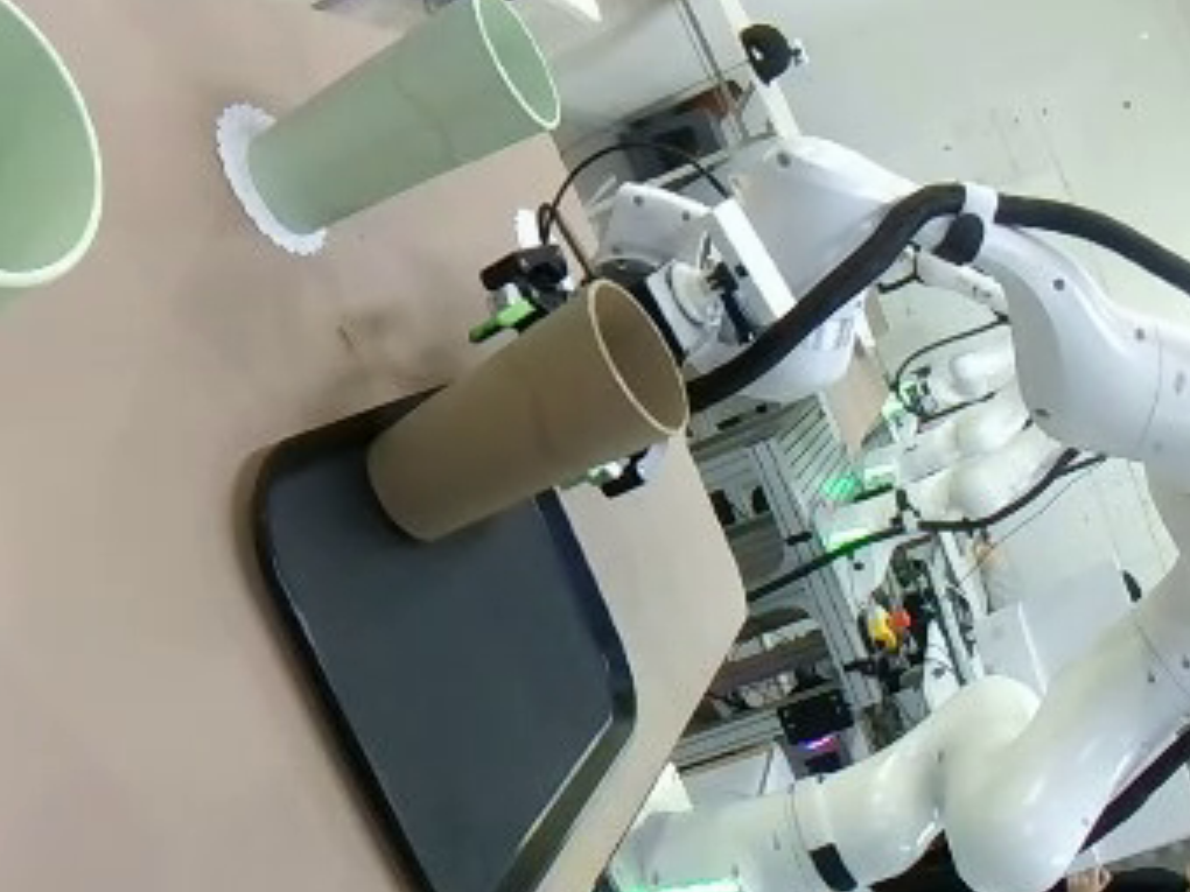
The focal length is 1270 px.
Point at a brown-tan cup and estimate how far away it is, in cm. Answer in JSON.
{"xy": [586, 390], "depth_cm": 60.0}
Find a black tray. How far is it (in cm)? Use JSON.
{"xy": [470, 666], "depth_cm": 69.3}
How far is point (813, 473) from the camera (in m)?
2.816
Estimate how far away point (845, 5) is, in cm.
425.2
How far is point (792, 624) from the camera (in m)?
2.841
